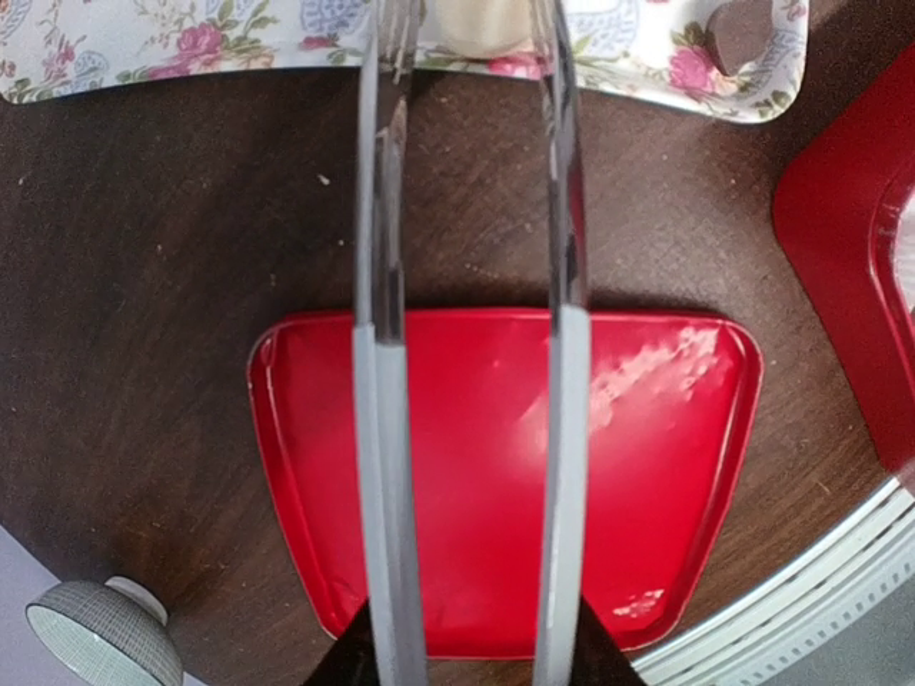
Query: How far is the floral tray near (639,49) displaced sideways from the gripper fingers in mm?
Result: right by 50 mm
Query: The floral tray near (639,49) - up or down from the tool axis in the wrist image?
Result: up
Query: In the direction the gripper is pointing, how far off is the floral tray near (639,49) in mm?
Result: 86 mm
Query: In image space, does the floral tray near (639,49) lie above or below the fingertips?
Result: above
